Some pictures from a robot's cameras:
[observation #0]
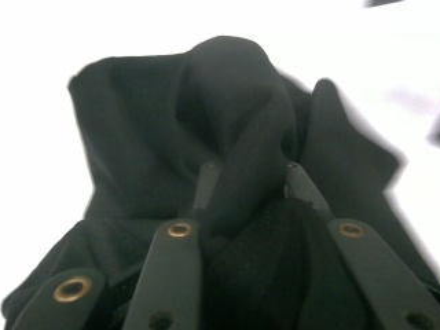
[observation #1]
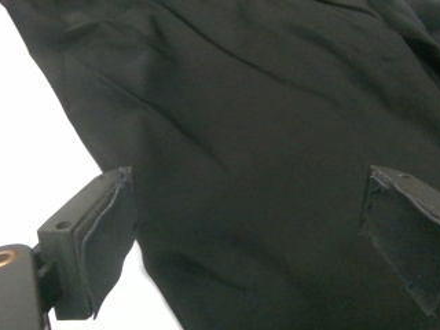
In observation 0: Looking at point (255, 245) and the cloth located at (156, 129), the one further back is the cloth located at (156, 129).
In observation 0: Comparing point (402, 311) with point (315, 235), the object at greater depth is point (315, 235).
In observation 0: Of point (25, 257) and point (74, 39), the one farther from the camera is point (74, 39).
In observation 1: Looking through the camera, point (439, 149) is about eighteen centimetres away.
